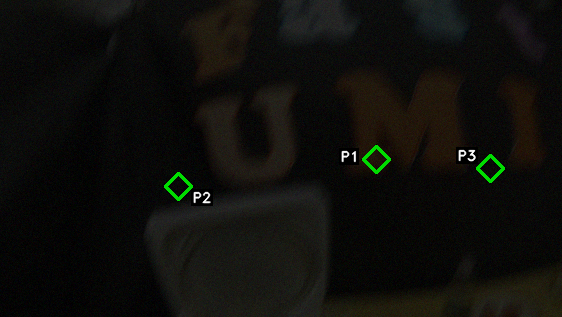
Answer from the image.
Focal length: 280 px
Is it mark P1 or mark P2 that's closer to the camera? mark P1
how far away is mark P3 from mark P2 104.0 centimetres
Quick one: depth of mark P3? 62.2 centimetres
